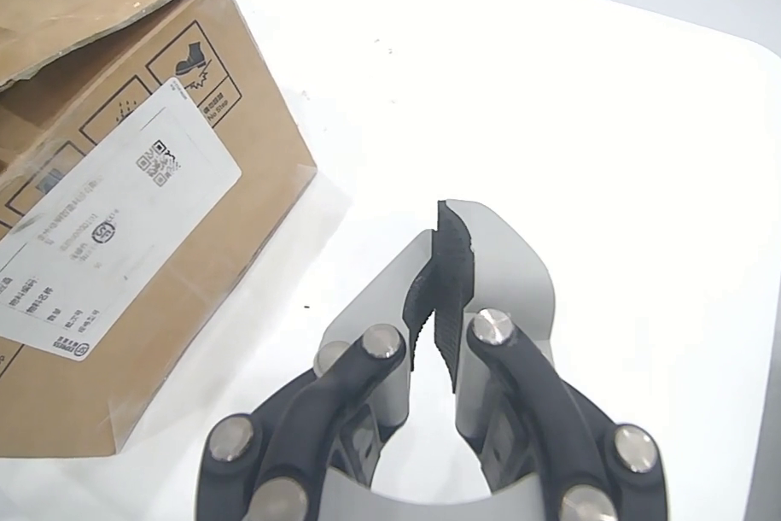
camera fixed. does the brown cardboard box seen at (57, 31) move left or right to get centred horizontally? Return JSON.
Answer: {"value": "right"}
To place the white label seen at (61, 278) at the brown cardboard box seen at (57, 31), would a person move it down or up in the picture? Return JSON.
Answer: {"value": "up"}
